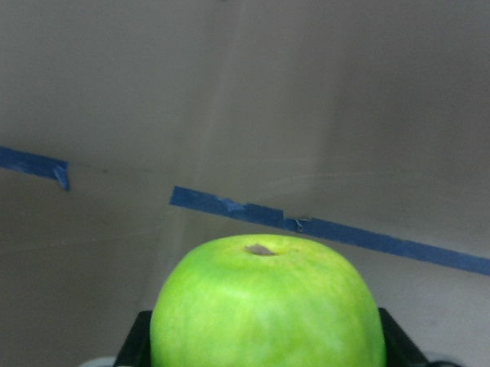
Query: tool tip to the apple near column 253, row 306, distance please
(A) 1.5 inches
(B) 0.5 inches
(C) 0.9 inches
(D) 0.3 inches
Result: A
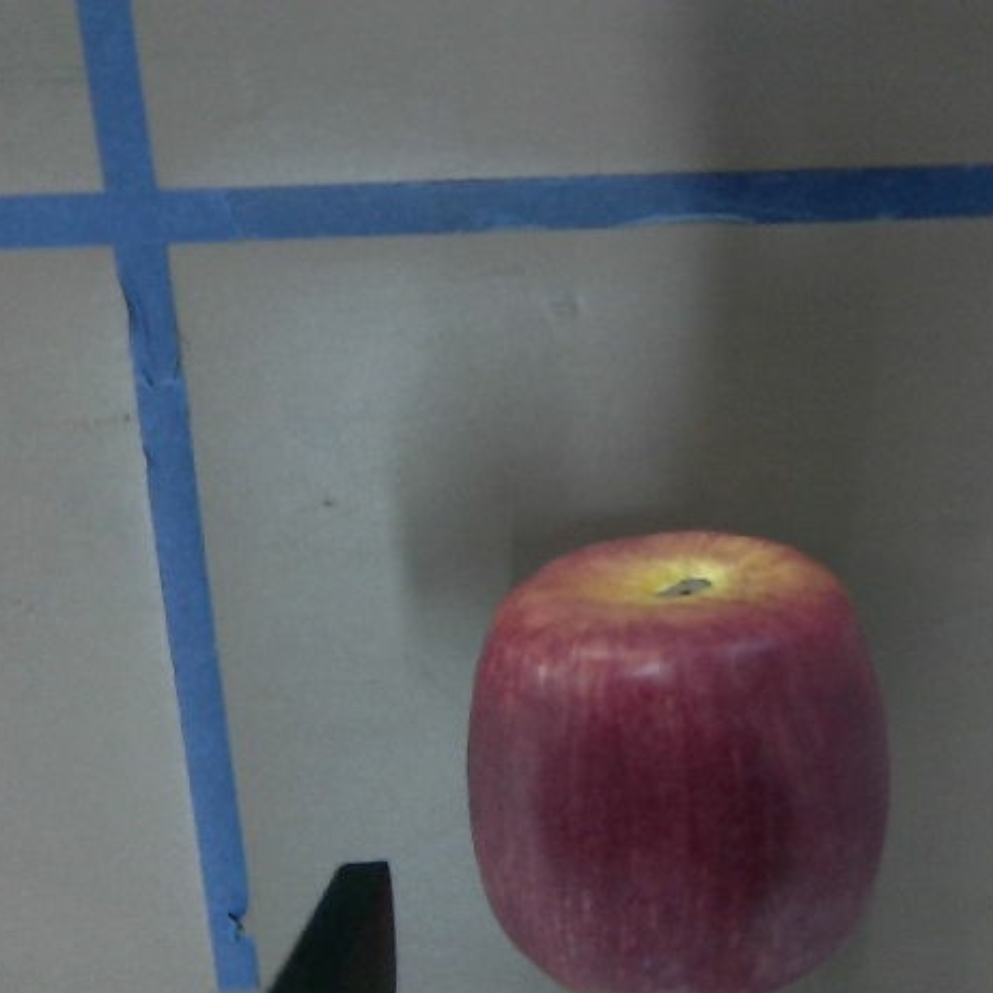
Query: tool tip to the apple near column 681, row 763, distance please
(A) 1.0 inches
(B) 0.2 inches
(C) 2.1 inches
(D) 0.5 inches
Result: A
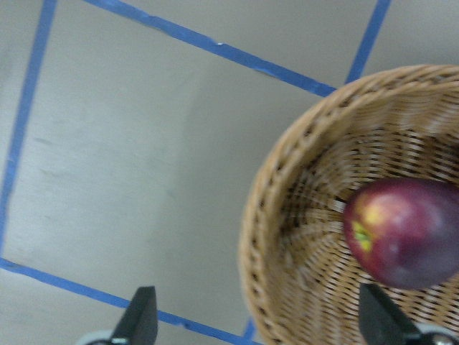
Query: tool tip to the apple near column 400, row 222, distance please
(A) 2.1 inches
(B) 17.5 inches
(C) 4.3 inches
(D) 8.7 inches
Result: C
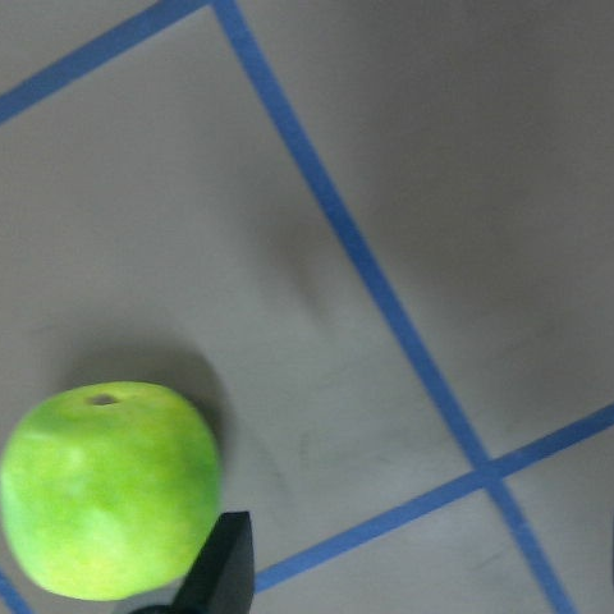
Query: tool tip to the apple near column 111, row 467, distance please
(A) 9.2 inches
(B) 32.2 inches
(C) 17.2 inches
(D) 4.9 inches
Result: D
